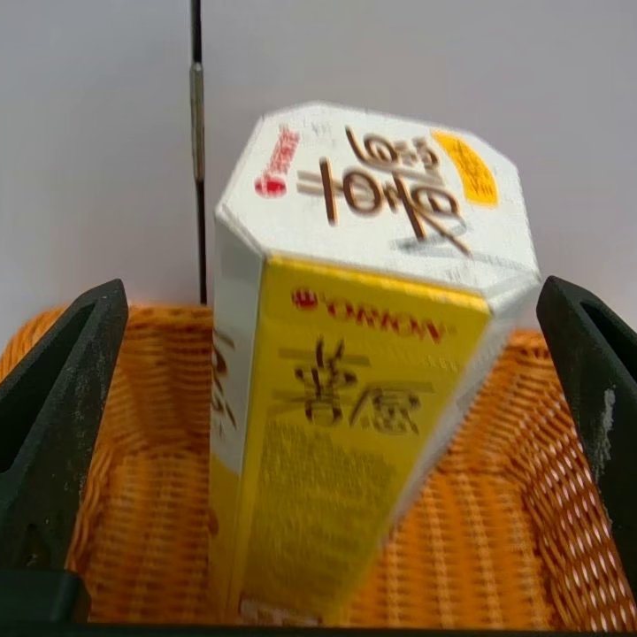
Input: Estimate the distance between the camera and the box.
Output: Close to 121 millimetres.
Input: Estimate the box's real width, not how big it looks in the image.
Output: Around 59 millimetres, I'd say.
